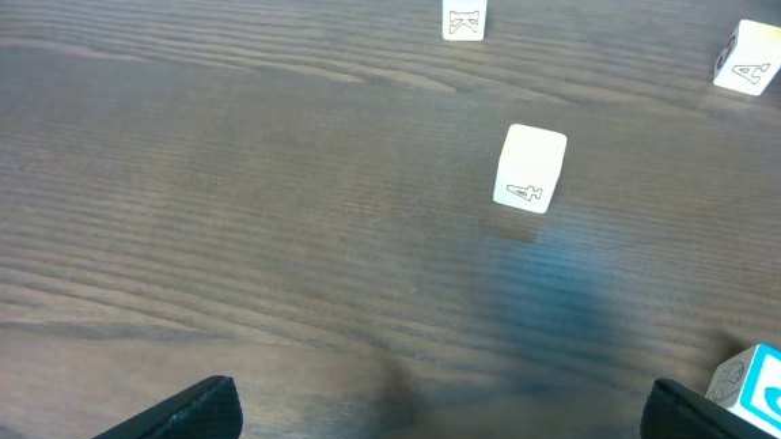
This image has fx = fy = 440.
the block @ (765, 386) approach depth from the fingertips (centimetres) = 4.9
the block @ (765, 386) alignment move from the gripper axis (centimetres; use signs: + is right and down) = 11.9, 4.3
